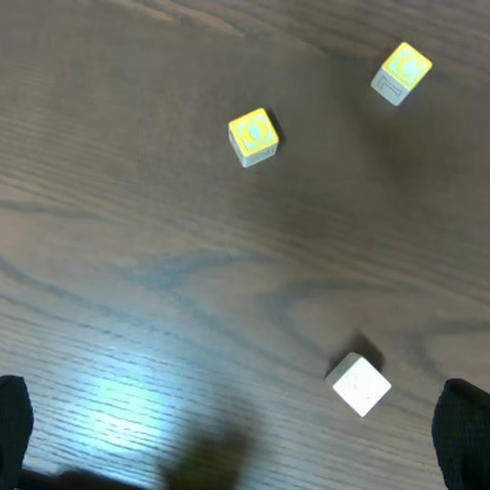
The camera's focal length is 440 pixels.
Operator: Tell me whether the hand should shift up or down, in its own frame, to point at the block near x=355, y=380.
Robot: down
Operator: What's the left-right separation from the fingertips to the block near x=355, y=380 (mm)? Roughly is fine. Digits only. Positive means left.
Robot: -90
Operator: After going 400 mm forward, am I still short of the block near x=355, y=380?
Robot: nope
